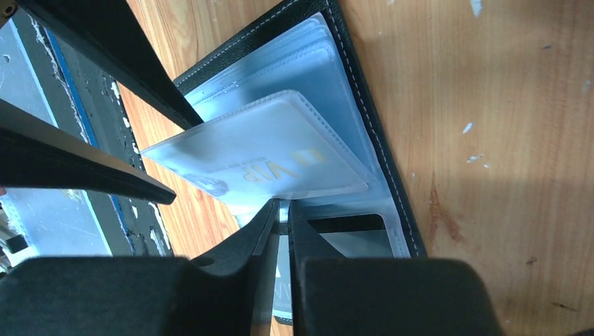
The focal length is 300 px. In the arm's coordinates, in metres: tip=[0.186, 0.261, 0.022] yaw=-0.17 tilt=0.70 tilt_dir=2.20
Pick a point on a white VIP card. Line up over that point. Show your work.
White VIP card: pixel (267, 152)
Spot straight below the gripper: (282, 205)
Offset right in the picture ≈ 0.009 m (measured in the arm's xy plane; from this camera angle, the point appears left of the landing spot)
Offset up in the picture ≈ 0.037 m
Picture right, in the arm's axes = (cos(yaw), sin(yaw)) = (cos(-0.17), sin(-0.17)) = (0.986, -0.169)
Picture up, in the arm's axes = (-sin(yaw), cos(yaw)) = (0.169, 0.986)
Move = offset right * picture right + offset up * picture up = 0.009 * (0.986, -0.169) + 0.037 * (0.169, 0.986) = (0.015, 0.035) m
Target = tip + move = (0.186, 0.261) + (0.015, 0.035) = (0.201, 0.296) m
Length of the move = sqrt(0.015^2 + 0.035^2) = 0.038 m
Lined up already (within 0.02 m)? 0.038 >= 0.02, so no
